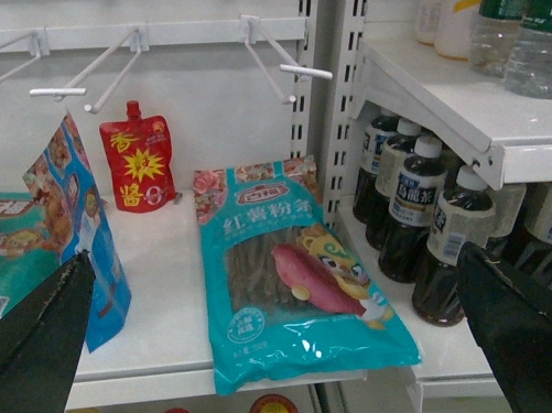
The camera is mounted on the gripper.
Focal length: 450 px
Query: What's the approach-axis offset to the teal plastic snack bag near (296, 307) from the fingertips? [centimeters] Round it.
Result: 25 cm more.
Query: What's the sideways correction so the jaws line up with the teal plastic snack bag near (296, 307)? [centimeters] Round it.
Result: About 6 cm right.
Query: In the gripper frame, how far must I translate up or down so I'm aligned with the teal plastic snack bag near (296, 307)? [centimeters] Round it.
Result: Roughly 29 cm down.
